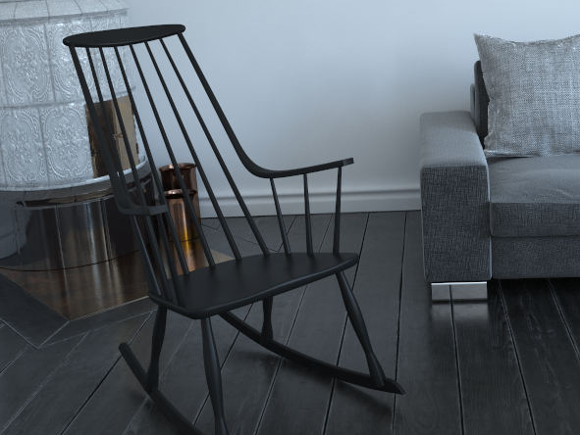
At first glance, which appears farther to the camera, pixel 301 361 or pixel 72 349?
pixel 72 349

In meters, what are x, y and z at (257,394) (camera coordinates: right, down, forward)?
(-0.09, 0.49, 2.44)

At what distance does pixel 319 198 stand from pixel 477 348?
163cm

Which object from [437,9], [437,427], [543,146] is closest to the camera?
[437,427]

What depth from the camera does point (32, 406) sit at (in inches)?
98.1

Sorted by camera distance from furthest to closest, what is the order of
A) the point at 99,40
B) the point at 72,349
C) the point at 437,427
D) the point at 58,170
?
the point at 58,170 → the point at 72,349 → the point at 99,40 → the point at 437,427

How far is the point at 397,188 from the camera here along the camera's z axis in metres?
4.00

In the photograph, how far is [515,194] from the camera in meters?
2.81

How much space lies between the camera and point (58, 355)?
2808mm

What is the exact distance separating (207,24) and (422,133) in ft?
3.98

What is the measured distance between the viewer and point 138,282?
3.38m

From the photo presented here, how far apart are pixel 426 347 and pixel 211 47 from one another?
6.36ft

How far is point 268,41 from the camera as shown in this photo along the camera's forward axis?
3913 millimetres

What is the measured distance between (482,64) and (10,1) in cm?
186

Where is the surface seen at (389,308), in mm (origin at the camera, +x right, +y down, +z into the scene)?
(337, 306, 2942)

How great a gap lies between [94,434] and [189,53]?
3.68 feet

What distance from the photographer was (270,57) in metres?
3.93

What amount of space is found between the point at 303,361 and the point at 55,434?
708 mm

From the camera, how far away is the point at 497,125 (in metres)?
3.21

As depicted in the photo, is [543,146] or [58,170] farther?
[58,170]

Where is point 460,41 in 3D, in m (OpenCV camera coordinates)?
(0.76, -0.79, 3.78)

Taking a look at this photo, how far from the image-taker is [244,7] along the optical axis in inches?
153

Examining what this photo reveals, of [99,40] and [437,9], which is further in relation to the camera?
[437,9]
